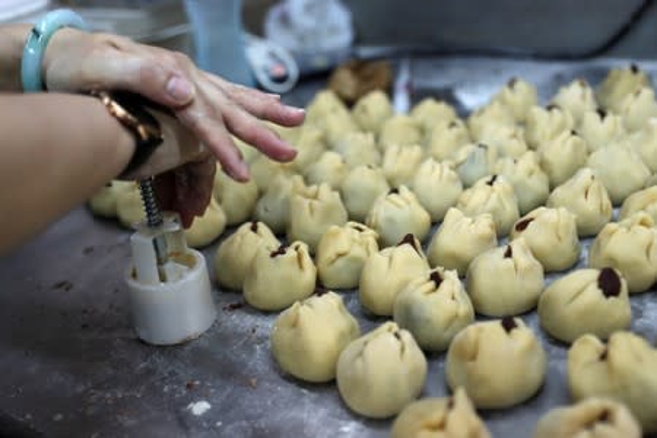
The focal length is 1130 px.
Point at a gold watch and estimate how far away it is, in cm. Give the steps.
Pixel: (133, 123)
Edges: (117, 92), (149, 155)
Size in the image = √((149 - 117)² + (155 - 92)²) = 71 px
Physical size ≈ 4.1 cm
Distance = focal length · physical size / size in the image = 1130 · 4.1 / 71 = 65.3 cm
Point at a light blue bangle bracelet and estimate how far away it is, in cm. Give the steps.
Pixel: (41, 43)
Edges: (24, 91), (66, 9)
Size in the image = √((66 - 24)² + (91 - 9)²) = 92 px
Physical size ≈ 5.9 cm
Distance = focal length · physical size / size in the image = 1130 · 5.9 / 92 = 72.5 cm
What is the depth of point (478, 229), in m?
0.776
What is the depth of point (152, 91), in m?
0.665
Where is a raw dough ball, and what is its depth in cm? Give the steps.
Pixel: (497, 362)
Edges: (446, 362), (546, 364)
Size in the image = √((546 - 446)² + (364 - 362)²) = 100 px
Physical size ≈ 5.9 cm
Distance = focal length · physical size / size in the image = 1130 · 5.9 / 100 = 66.7 cm
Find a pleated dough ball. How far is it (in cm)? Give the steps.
Pixel: (381, 371)
Edges: (351, 408), (410, 335)
Size in the image = √((410 - 351)² + (408 - 335)²) = 94 px
Physical size ≈ 5.5 cm
Distance = focal length · physical size / size in the image = 1130 · 5.5 / 94 = 66.1 cm
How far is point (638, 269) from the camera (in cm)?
73.6
